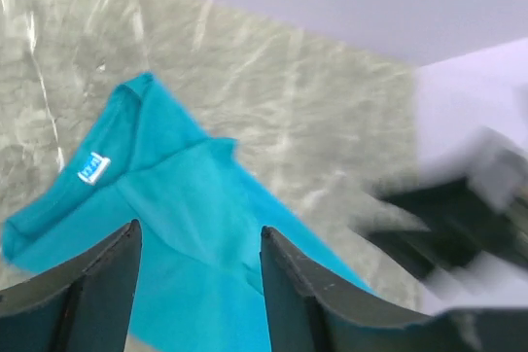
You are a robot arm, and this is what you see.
**Question:** What's the along-axis gap between the gripper tips and the cloth seen at (x=146, y=165)? (Unit: centimeters)
**Answer:** Around 16.0 centimetres.

**Question:** Does the small white label seen at (x=96, y=163) appear on the left or right relative to the tool tip?
**Answer:** Left.

**Question:** Along the approach direction, how far must the gripper still advance to reach the small white label seen at (x=96, y=163)? (Unit: centimeters)
**Answer:** Around 14.5 centimetres.

